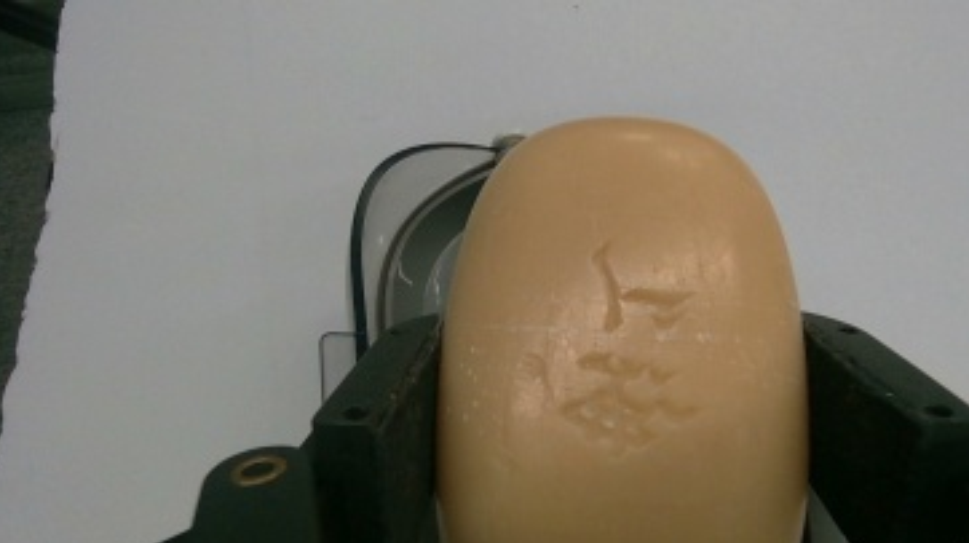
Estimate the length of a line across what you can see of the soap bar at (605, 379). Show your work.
Actual size ~ 5.3 cm
Edge pixels: (443, 379), (804, 379)
Size in the image = 804 - 443 = 361 px
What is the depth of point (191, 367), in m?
0.164
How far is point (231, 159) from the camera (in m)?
0.195
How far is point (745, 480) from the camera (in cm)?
7.7
